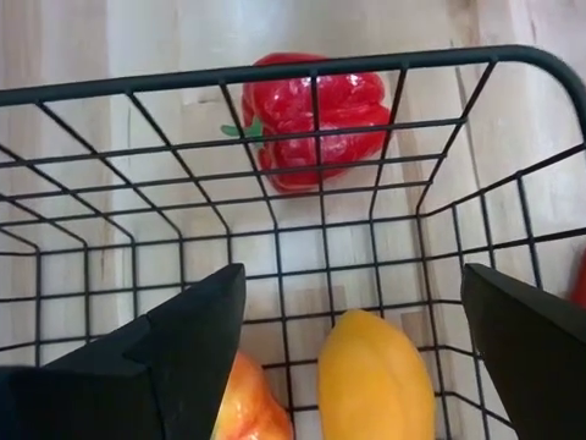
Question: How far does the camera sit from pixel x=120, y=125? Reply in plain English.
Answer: The camera is separated from pixel x=120, y=125 by 26 centimeters.

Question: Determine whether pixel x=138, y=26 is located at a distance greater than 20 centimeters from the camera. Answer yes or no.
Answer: Yes.

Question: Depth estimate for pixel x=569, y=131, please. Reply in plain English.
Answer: Pixel x=569, y=131 lies at roughly 23 centimeters from the camera.

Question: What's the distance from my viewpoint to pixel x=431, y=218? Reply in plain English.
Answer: The distance from the camera to pixel x=431, y=218 comes out to 23 centimeters.

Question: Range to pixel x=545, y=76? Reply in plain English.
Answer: The range from the camera to pixel x=545, y=76 is 24 centimeters.

